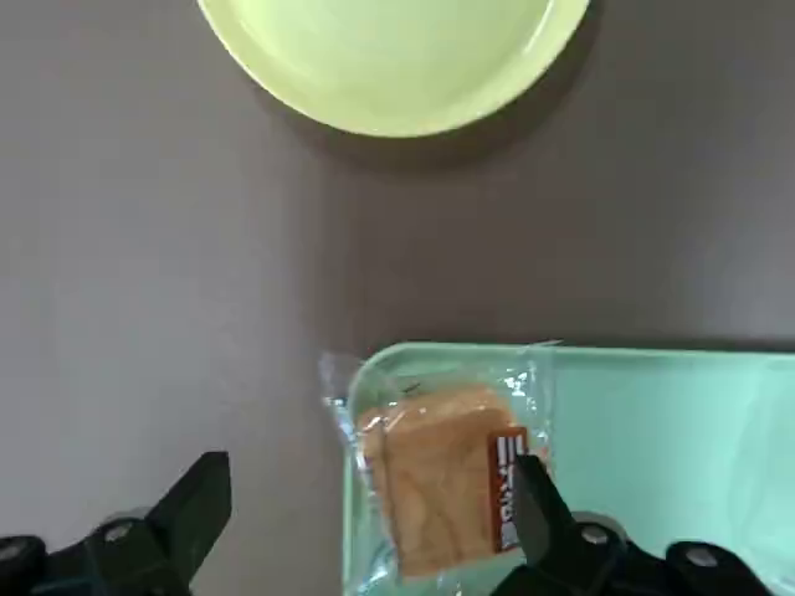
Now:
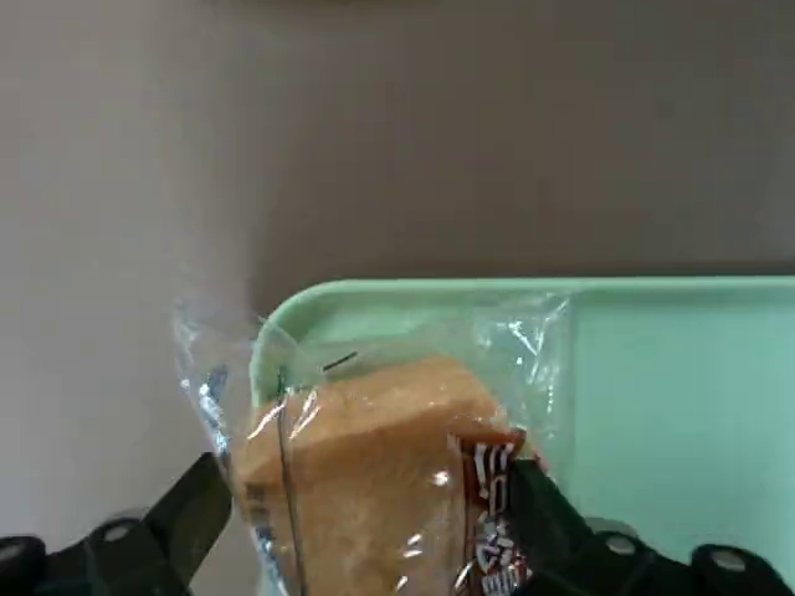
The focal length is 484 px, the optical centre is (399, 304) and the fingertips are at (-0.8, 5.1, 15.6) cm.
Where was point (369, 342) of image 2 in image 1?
[427, 376]
